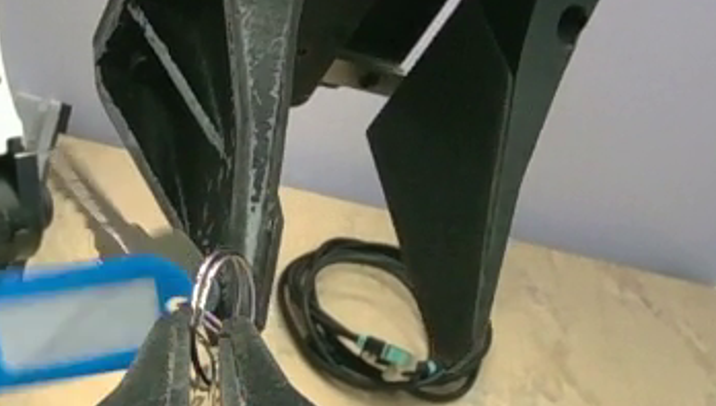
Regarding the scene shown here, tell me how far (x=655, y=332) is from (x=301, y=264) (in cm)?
36.5

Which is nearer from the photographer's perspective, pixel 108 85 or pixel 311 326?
pixel 108 85

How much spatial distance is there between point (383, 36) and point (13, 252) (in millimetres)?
345

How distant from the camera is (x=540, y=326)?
84.3cm

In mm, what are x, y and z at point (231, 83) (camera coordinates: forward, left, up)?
(173, 25, 24)

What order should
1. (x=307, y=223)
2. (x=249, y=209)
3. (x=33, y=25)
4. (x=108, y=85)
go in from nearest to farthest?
(x=249, y=209)
(x=108, y=85)
(x=33, y=25)
(x=307, y=223)

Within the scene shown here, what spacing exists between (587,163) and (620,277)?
0.410 ft

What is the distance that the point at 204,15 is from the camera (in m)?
0.188

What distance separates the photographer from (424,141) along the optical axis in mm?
223

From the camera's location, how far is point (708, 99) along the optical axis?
910 millimetres

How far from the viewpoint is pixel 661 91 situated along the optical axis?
89.4 cm

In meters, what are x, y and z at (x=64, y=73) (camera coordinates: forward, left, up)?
(0.786, 0.269, 0.119)

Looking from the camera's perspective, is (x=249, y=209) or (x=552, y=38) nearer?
(x=249, y=209)

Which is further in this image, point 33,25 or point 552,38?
point 33,25

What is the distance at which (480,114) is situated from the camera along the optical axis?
0.682ft

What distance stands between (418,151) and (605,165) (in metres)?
0.750

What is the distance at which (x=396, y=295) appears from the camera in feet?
2.609

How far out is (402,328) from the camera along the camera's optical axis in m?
0.764

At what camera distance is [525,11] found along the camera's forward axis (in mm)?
203

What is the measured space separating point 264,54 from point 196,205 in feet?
0.115

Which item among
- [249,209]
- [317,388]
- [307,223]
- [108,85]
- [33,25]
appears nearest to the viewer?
[249,209]

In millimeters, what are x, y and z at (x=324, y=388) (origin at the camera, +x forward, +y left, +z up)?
(675, 28, -136)
